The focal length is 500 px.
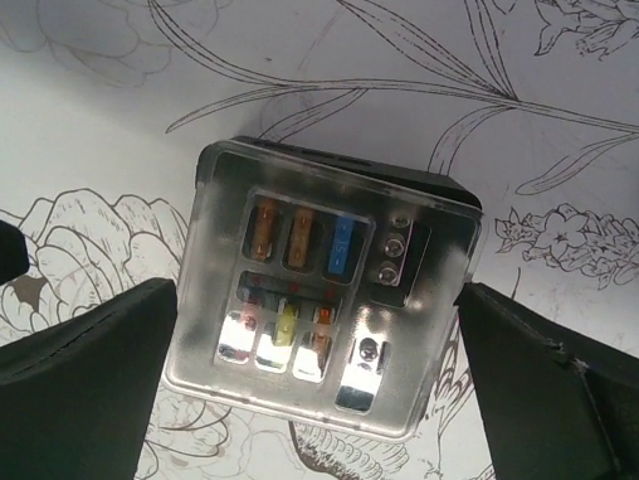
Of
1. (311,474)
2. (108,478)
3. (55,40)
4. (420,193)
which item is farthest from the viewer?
(311,474)

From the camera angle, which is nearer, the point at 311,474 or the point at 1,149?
the point at 1,149

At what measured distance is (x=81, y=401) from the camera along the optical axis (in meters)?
0.093

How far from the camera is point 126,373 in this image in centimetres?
11.3

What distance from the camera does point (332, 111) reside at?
176mm

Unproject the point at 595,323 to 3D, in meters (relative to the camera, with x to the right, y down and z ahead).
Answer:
(0.109, 0.033, 0.194)

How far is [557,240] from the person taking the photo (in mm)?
185

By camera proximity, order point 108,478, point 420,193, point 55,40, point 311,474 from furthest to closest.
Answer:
point 311,474
point 55,40
point 420,193
point 108,478

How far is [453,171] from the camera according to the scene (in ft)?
0.591

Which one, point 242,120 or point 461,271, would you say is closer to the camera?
point 461,271

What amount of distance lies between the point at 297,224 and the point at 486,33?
9.3cm

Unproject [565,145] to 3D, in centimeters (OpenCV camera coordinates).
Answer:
(8.8, -3.4, 17.5)

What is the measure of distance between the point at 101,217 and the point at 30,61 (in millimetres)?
61

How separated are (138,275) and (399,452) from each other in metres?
0.134

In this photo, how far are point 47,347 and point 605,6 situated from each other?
0.189m

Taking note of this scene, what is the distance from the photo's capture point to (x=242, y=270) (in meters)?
0.154

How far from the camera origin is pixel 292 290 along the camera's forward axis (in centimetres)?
15.6

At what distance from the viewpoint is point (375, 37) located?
169 millimetres

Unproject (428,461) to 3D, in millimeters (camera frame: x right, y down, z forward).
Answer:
(48, 97, 216)

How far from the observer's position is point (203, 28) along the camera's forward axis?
171 millimetres

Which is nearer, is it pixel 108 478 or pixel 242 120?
pixel 108 478
